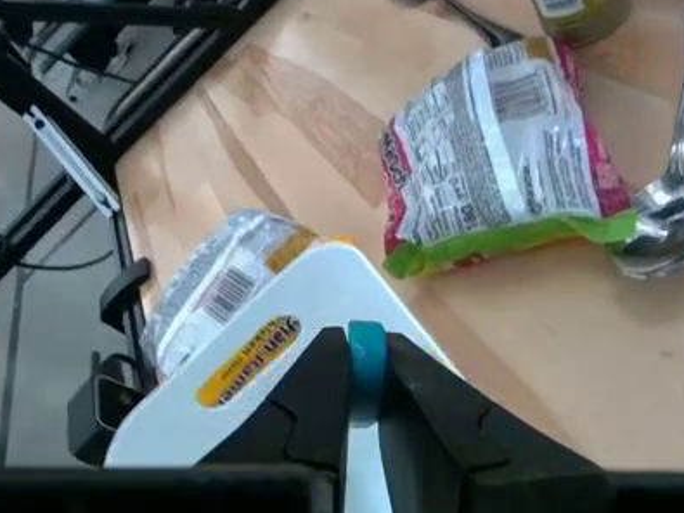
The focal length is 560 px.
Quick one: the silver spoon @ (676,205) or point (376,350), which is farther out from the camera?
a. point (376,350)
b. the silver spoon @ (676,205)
b. the silver spoon @ (676,205)
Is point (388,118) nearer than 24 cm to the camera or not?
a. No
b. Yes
a. No
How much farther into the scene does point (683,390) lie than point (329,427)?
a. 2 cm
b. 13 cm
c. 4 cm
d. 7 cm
b. 13 cm
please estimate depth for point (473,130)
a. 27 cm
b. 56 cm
a. 27 cm
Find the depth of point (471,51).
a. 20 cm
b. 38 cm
b. 38 cm
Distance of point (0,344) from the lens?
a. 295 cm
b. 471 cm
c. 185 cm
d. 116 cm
a. 295 cm
